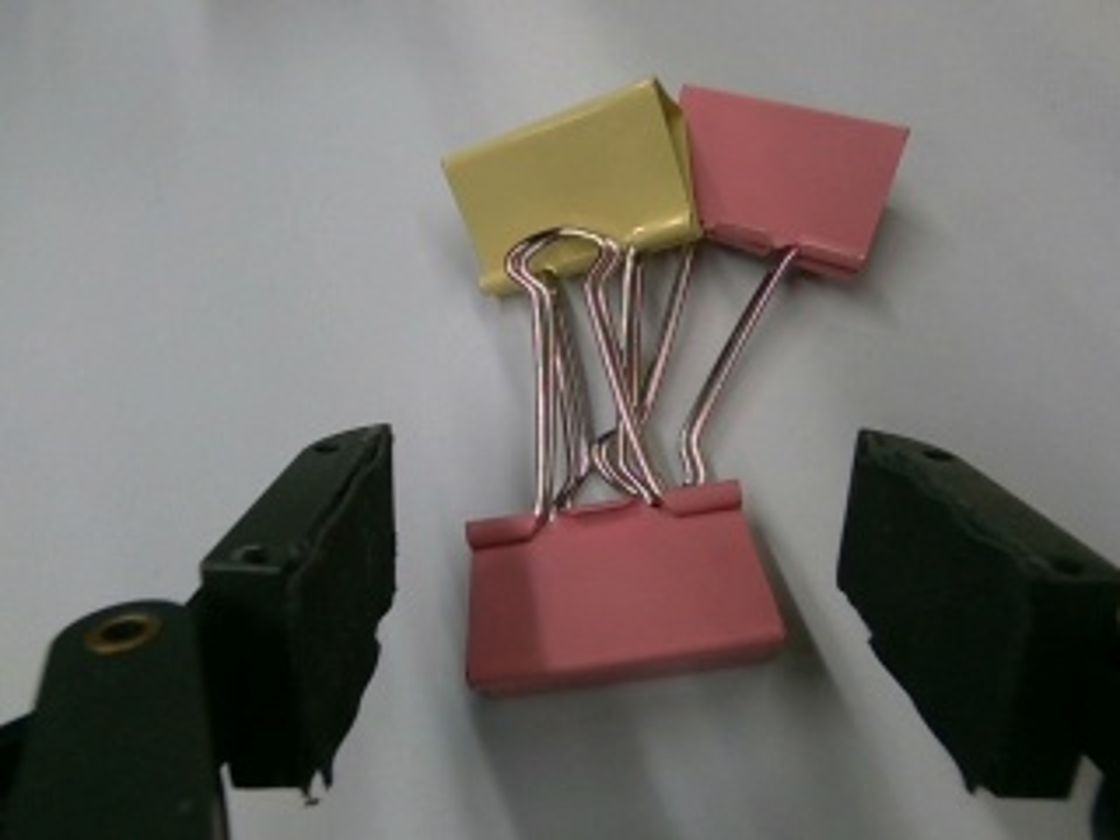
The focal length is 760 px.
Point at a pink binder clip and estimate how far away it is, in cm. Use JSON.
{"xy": [621, 589], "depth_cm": 10.7}
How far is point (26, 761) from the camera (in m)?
0.05
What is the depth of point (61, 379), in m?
0.16
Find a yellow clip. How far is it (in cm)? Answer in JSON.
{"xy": [575, 173], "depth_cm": 13.3}
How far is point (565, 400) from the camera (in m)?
0.14
